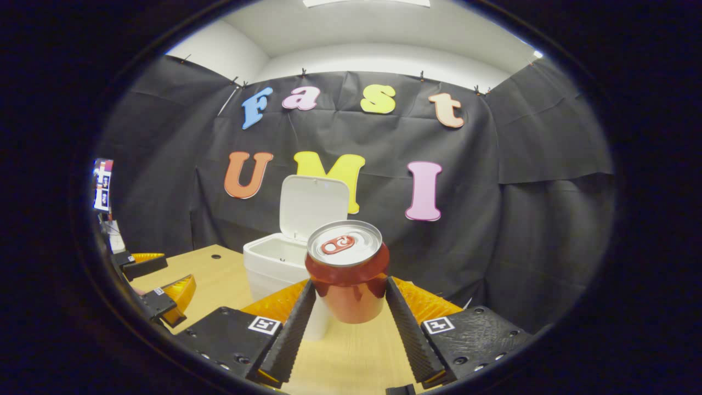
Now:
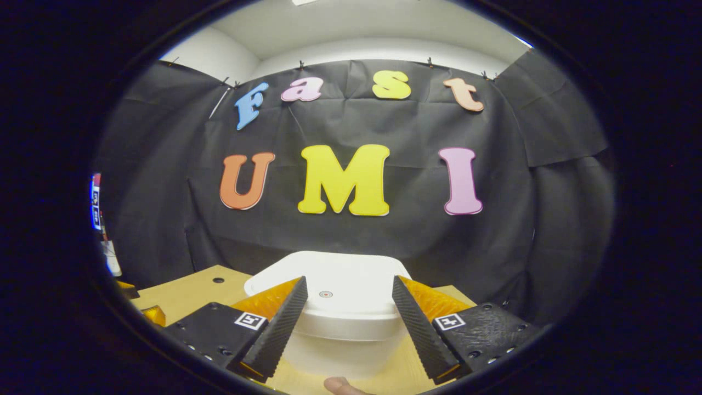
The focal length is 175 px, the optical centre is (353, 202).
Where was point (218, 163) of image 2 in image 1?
[224, 157]
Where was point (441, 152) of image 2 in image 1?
[410, 165]
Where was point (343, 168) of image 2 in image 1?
[326, 172]
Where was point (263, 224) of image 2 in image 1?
[258, 212]
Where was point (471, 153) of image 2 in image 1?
[438, 168]
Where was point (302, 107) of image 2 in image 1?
[299, 115]
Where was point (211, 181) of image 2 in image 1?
[217, 172]
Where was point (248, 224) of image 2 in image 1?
[245, 211]
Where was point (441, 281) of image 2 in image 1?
[399, 275]
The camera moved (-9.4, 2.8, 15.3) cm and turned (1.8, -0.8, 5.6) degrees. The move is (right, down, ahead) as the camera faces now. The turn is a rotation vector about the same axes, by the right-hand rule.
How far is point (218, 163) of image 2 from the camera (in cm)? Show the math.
In image 1: (224, 157)
Lens distortion: too large to triangulate
Depth by eye ≈ 69.8 cm
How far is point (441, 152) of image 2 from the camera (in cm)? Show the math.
In image 1: (410, 165)
Lens distortion: too large to triangulate
Depth by eye ≈ 61.6 cm
